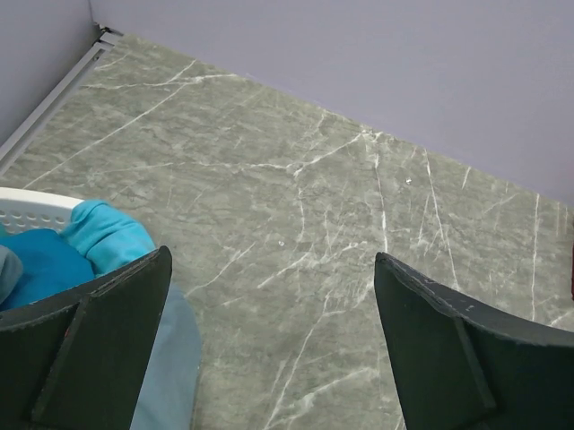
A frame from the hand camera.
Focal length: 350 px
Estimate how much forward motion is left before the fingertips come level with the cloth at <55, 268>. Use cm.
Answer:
5.7 centimeters.
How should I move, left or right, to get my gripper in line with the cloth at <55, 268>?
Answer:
Left.
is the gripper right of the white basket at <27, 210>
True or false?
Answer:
True.
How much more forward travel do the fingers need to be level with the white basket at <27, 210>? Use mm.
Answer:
112 millimeters.
